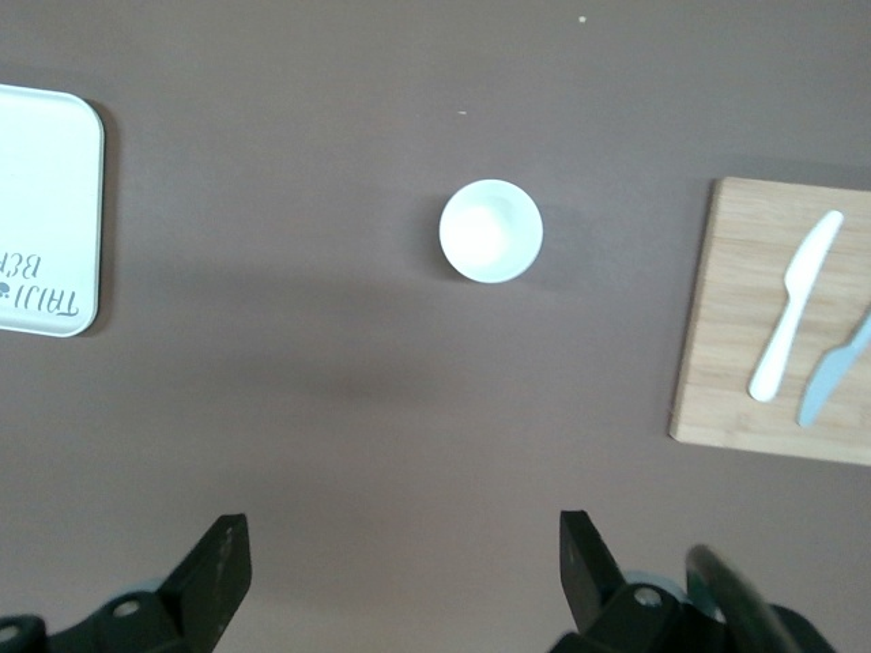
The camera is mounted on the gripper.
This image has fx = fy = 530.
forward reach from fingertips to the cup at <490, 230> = 0.305 m
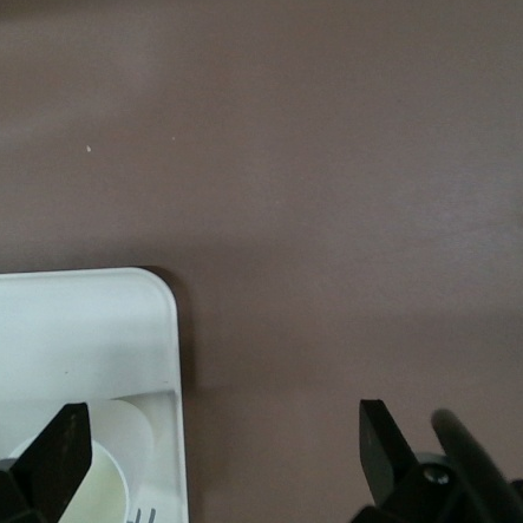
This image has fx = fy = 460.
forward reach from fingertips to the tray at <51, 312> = 0.175 m
